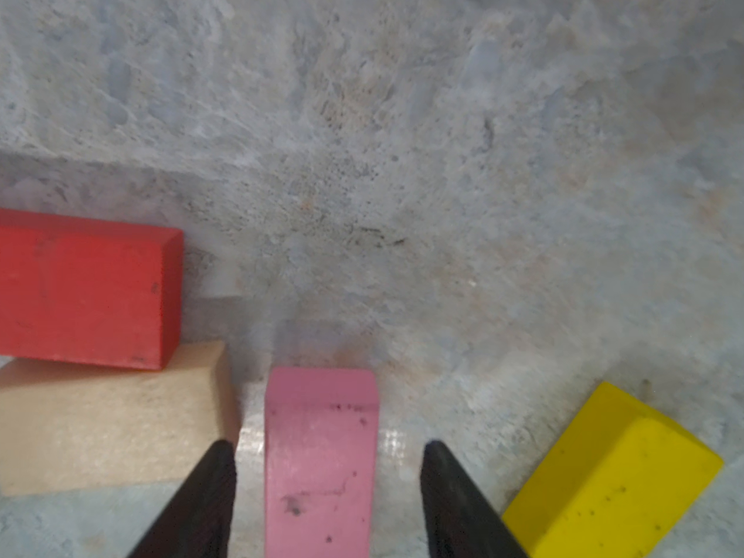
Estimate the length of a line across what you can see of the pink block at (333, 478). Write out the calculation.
Physical size ≈ 2.9 cm
Edges: (264, 478), (373, 479)
Size in the image = √((373 - 264)² + (479 - 478)²) = 109 px
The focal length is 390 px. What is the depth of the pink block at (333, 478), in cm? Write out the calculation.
Distance = focal length × physical size / size in the image = 390 × 2.9 / 109 = 10.4 cm
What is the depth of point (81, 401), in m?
0.099
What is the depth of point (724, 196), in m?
0.105
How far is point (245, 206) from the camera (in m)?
0.103
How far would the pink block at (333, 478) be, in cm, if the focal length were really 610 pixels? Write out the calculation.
Distance = focal length × physical size / size in the image = 610 × 2.9 / 109 = 16.2 cm
